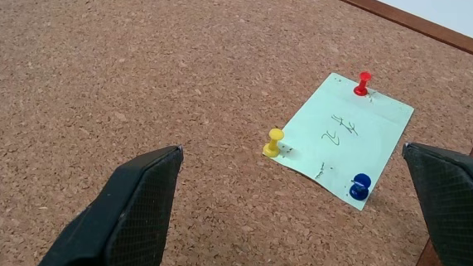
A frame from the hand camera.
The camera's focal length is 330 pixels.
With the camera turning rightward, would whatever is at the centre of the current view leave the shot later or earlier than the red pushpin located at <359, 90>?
earlier

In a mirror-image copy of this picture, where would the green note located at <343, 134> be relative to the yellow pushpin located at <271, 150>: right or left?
left

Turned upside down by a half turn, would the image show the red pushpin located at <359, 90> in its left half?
yes

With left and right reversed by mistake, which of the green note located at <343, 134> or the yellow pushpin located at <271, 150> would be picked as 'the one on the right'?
the yellow pushpin

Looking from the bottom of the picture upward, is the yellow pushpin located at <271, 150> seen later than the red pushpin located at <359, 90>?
no

